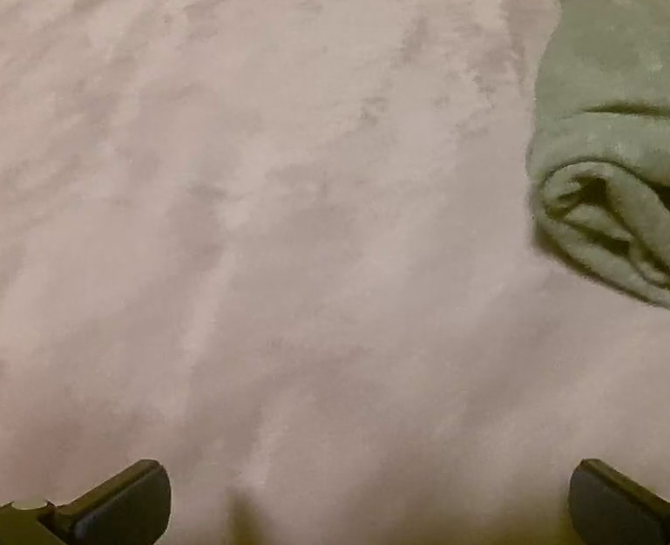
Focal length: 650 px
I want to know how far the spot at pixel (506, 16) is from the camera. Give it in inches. It's 12.0 inches away.
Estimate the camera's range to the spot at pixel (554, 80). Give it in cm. The spot at pixel (554, 80) sits about 21.9 centimeters away.
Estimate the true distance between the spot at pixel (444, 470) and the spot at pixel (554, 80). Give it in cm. About 13.9 centimeters, straight-line.
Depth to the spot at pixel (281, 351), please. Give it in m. I'd say 0.225 meters.
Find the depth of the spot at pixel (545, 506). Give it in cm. I'd estimate 18.5 centimeters.
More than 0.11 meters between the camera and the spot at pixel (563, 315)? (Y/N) Y
